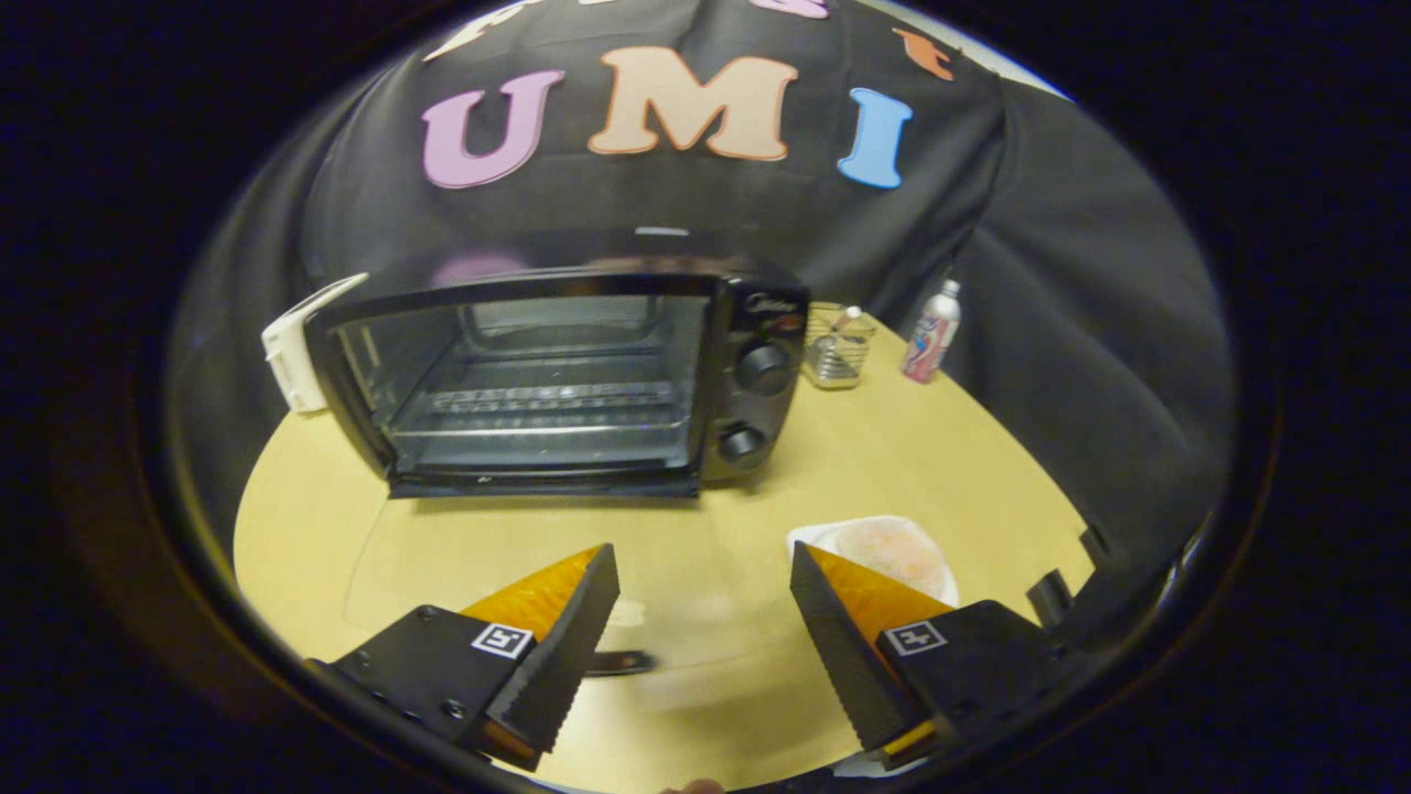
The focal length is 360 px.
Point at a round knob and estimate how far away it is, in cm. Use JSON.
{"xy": [762, 371], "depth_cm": 20.7}
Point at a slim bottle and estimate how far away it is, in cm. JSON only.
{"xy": [938, 321], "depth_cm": 47.3}
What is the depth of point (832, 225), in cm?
62.5
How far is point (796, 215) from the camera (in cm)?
60.0
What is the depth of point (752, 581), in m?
0.224
